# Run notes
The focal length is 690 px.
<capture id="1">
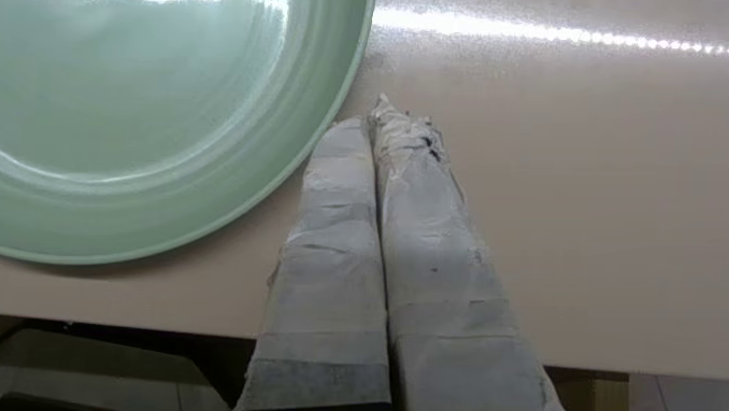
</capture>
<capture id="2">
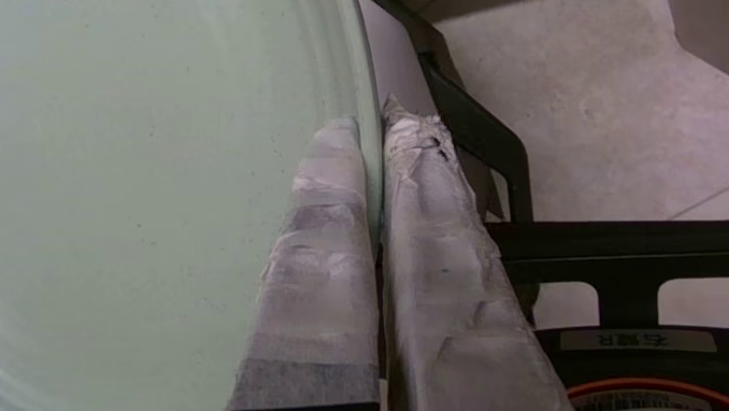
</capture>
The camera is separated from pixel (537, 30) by 73.7 cm.
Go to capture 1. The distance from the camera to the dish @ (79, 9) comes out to 25.5 cm.
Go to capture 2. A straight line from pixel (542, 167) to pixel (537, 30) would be 15.0 cm long.
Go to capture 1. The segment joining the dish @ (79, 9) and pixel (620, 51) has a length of 20.8 cm.
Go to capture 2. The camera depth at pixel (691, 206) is 76.0 cm.
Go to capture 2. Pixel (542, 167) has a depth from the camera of 78.6 cm.
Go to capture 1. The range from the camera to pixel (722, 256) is 27.4 cm.
